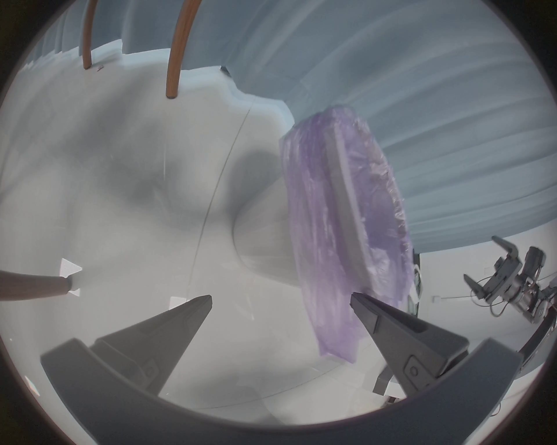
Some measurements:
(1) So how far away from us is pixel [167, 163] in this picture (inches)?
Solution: Approximately 9.5in.
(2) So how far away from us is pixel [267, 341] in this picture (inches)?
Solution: Approximately 11.0in.
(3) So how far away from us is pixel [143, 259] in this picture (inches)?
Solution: Approximately 7.6in.
